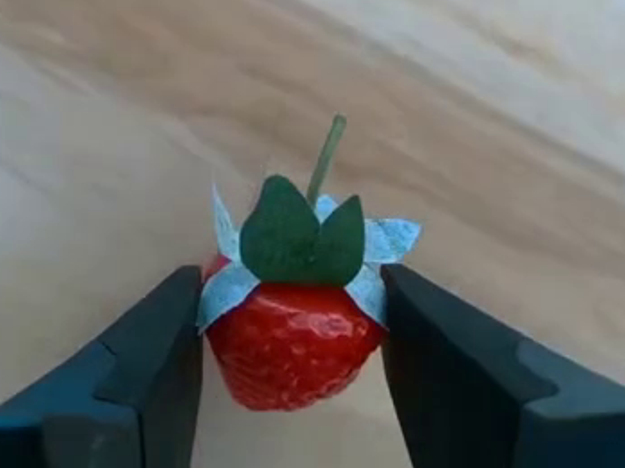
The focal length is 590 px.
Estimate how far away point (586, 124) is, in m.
0.140
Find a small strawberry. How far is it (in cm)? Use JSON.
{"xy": [293, 334], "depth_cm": 9.2}
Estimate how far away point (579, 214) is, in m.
0.140
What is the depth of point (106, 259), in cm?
11.9
